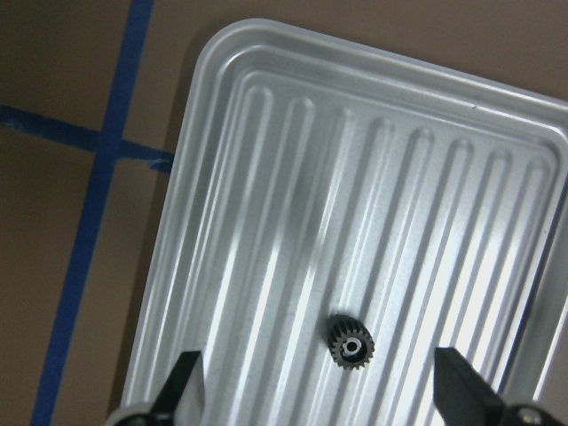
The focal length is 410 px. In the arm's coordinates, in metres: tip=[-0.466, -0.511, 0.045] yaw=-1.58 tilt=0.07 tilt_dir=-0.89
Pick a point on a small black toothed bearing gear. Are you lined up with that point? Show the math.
Small black toothed bearing gear: at (350, 341)
Where the gripper would land: (304, 323)
Offset right in the picture ≈ 0.021 m
Offset up in the picture ≈ -0.007 m
Picture right, in the arm's axes = (cos(yaw), sin(yaw)) = (cos(-1.58), sin(-1.58)) = (-0.009, -1.000)
Picture up, in the arm's axes = (-sin(yaw), cos(yaw)) = (1.000, -0.009)
Move = offset right · picture right + offset up · picture up = 0.021 · (-0.009, -1.000) + (-0.007) · (1.000, -0.009) = (-0.007, -0.021) m
Goal = tip + move = (-0.466, -0.511) + (-0.007, -0.021) = (-0.473, -0.532) m
Distance to move = √((-0.007)² + (-0.021)²) = 0.022 m
Lined up (within 0.02 m)? 0.022 ≥ 0.02, so no
